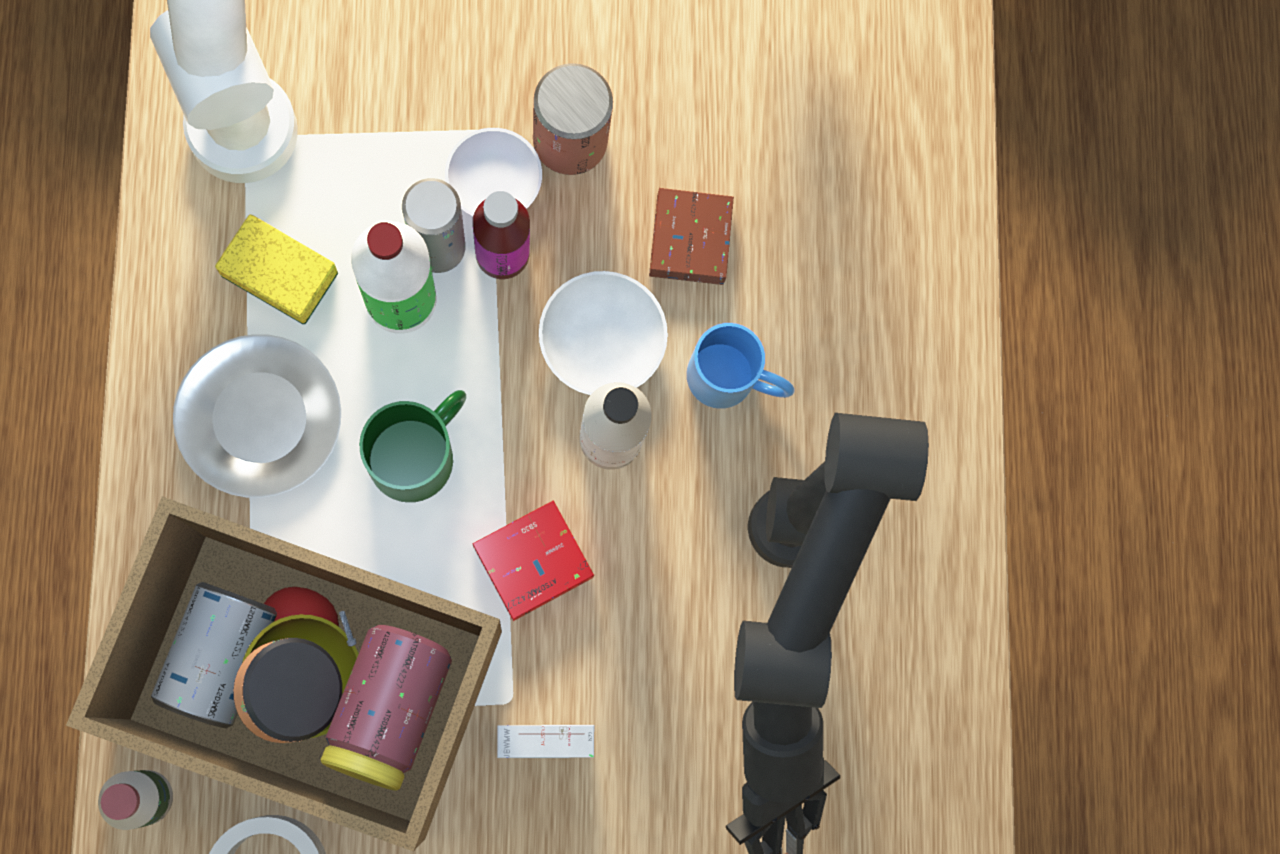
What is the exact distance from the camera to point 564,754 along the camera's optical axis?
1.498m

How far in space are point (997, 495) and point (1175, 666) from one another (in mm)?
764

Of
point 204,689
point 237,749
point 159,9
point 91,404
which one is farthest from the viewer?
point 91,404

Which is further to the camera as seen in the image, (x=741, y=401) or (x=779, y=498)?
(x=741, y=401)

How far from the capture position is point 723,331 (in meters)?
1.592

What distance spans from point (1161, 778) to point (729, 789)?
0.903 metres

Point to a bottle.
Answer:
[394,276]

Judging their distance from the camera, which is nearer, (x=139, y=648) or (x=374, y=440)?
(x=139, y=648)

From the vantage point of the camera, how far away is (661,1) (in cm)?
171.0

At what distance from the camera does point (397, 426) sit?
5.268 ft

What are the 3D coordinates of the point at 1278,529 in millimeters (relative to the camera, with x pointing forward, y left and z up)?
(2305, -868, -139)

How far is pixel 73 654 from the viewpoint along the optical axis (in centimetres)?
216.5

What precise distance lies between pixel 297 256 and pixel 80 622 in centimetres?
80.8

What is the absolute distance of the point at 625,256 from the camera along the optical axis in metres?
1.659

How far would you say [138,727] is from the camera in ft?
4.854

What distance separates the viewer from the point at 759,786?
1.317 metres

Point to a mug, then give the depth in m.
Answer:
(410, 448), 1.603 m

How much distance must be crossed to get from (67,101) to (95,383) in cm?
39.4

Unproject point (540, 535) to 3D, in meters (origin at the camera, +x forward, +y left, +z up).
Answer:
(1.572, 0.092, -0.101)
